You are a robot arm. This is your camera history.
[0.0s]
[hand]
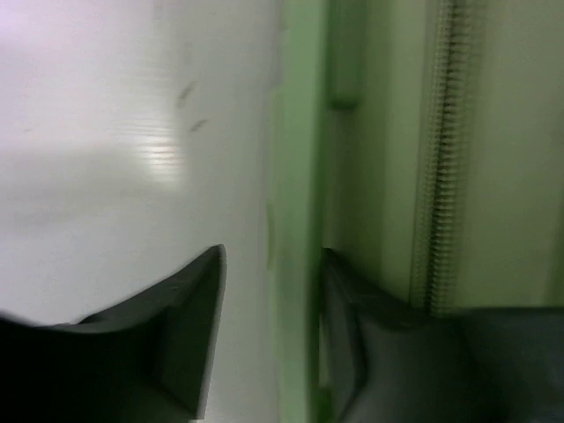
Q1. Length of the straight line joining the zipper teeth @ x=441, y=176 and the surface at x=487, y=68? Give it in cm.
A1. roughly 3.4 centimeters

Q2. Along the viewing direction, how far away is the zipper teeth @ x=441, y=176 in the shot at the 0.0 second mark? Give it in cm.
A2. roughly 11.2 centimeters

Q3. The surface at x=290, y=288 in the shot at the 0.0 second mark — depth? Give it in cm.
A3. roughly 13.9 centimeters

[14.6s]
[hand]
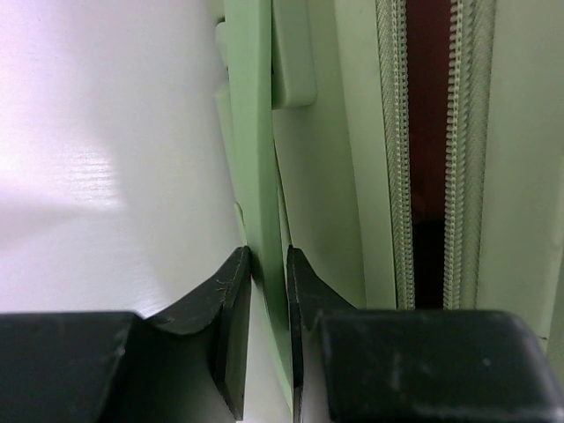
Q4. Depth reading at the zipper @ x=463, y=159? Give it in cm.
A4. roughly 11.7 centimeters

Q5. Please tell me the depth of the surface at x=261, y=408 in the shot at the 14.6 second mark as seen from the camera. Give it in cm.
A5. roughly 24.0 centimeters

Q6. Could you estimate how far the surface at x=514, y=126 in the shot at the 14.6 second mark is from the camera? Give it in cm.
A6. roughly 10.7 centimeters

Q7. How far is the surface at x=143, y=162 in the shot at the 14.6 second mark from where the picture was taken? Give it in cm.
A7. roughly 16.5 centimeters

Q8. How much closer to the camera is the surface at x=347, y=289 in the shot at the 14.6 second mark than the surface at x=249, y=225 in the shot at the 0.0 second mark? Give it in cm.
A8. 4.6 centimeters

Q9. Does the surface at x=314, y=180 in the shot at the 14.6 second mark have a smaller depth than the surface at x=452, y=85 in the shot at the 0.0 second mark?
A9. no

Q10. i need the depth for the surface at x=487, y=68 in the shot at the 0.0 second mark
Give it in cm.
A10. roughly 9.8 centimeters

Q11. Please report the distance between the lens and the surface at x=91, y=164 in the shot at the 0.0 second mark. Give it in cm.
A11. roughly 16.3 centimeters

